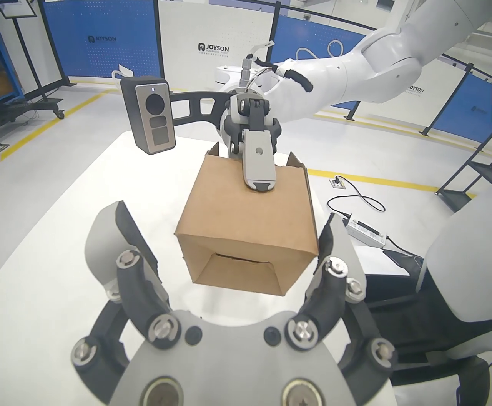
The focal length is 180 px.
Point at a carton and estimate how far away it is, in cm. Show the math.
Pixel: (246, 207)
Endpoints: (180, 217), (315, 234)
Apparent size = √((315 - 180)² + (234 - 217)²) = 136 px
Physical size ≈ 8.0 cm
Distance = focal length × physical size / apparent size = 180 × 8.0 / 136 = 10.6 cm
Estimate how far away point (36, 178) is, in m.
1.205
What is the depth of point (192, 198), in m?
0.118
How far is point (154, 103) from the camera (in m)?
0.163
